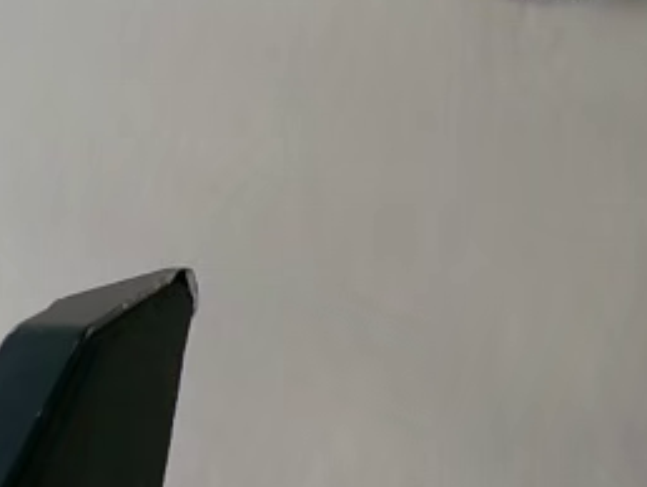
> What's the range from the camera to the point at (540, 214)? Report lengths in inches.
5.5in.
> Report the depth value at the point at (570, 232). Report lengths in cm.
13.6cm.
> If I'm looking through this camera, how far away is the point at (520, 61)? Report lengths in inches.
5.7in.
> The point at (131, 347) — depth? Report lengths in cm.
8.6cm.
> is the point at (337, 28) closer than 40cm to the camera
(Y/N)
Y.
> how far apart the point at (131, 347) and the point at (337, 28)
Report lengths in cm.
8.9cm.
